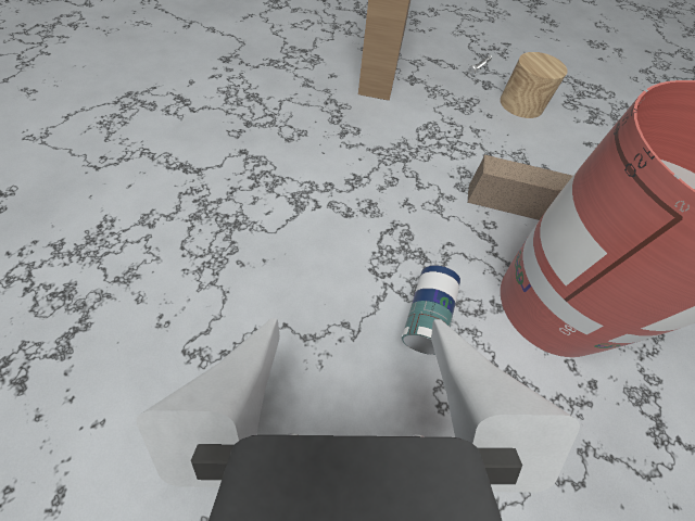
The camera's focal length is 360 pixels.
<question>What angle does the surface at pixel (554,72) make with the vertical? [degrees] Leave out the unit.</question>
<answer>90</answer>
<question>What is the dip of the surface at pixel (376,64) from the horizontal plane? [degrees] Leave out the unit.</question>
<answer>90</answer>
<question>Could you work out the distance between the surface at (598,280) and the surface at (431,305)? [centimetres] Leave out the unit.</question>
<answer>8</answer>
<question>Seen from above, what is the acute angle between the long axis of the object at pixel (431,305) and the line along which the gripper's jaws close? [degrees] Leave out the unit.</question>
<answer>70</answer>
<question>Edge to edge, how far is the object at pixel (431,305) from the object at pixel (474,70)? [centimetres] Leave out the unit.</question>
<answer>27</answer>
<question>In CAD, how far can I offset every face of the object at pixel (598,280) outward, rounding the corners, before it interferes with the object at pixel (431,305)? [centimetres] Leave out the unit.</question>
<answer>3</answer>
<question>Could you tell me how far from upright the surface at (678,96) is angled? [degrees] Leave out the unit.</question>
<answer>0</answer>
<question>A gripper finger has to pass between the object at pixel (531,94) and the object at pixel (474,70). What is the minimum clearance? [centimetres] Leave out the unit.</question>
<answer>4</answer>
